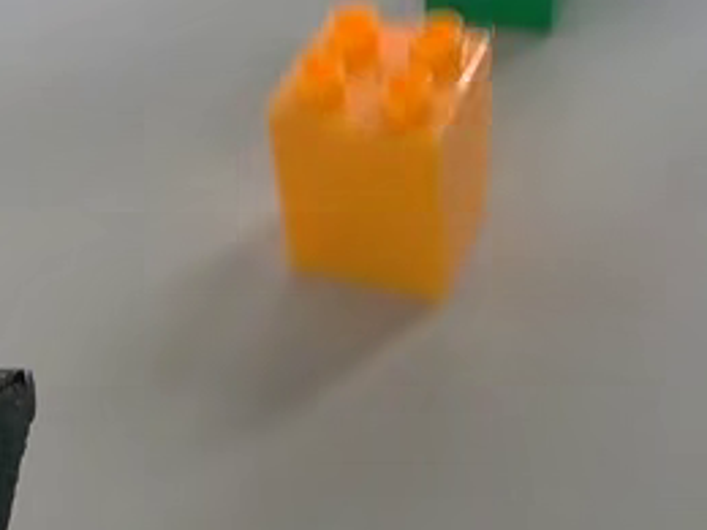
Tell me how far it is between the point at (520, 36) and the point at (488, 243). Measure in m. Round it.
0.07

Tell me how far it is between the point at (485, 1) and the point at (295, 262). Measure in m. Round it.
0.09

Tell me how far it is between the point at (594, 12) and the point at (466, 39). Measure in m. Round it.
0.08

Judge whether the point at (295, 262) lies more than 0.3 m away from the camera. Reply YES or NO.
NO.

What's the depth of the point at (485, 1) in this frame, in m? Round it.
0.27

